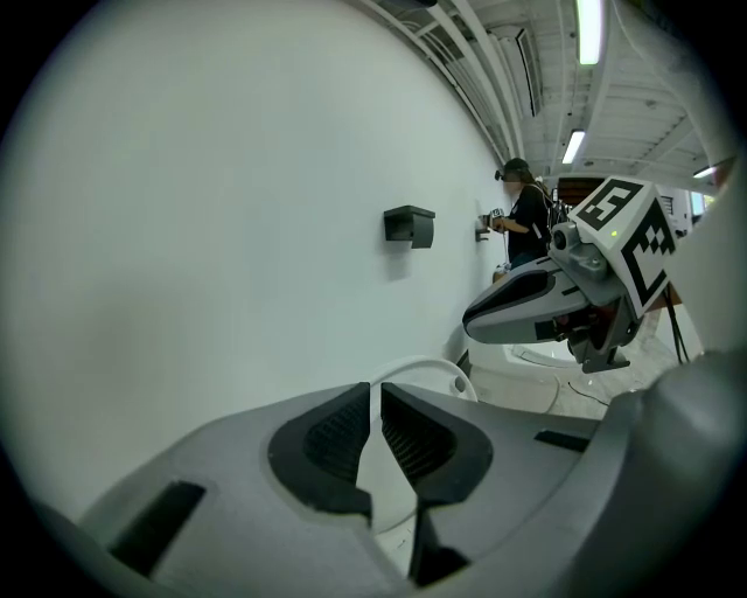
Q: Any idea how wide the black box is in centimetres? Round it. Number only.
A: 11
Q: please estimate depth for the black box
Give it in centimetres. Round it. Number only.
A: 52
